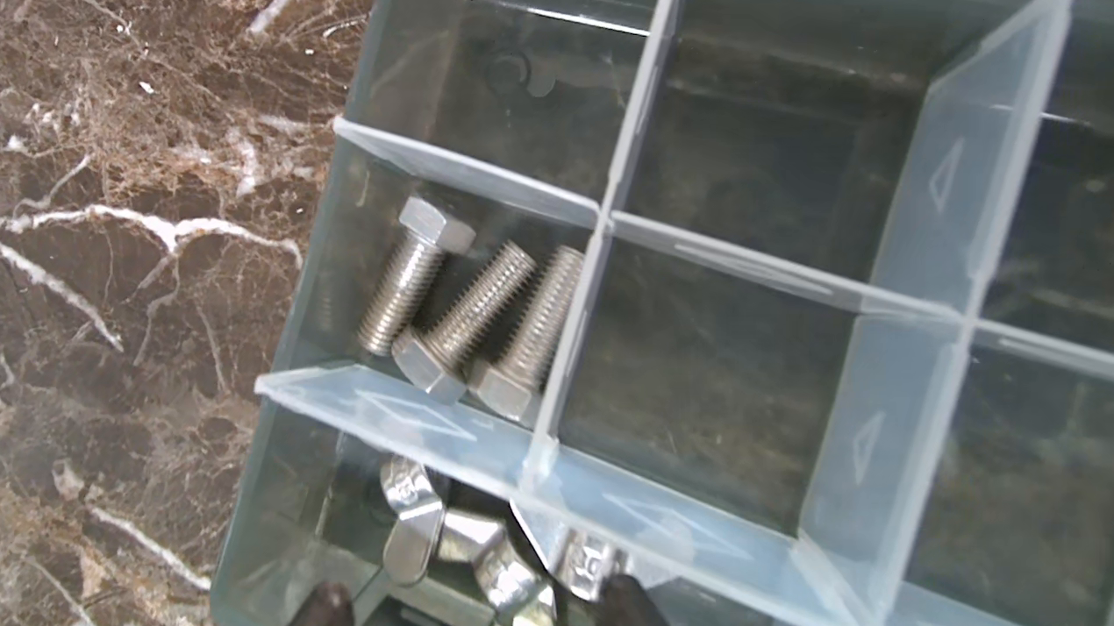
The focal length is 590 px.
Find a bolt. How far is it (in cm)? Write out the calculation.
Pixel: (433, 237)
Opposite edges: (365, 349), (445, 212)
Size in the image = √((445 - 365)² + (349 - 212)²) = 159 px
Actual size ≈ 4.9 cm
Depth = focal length × actual size / size in the image = 590 × 4.9 / 159 = 18.2 cm
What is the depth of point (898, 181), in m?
0.17
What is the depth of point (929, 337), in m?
0.12
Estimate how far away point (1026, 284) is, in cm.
15.9
